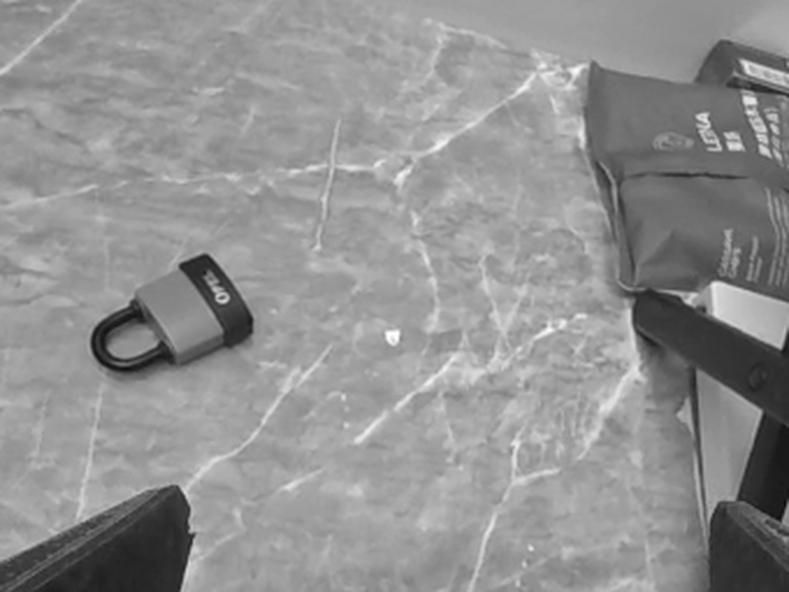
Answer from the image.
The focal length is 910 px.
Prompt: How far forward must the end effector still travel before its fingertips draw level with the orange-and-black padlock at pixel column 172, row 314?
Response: approximately 22.8 centimetres

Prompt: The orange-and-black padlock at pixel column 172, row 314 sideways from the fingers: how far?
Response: left by 14.5 centimetres

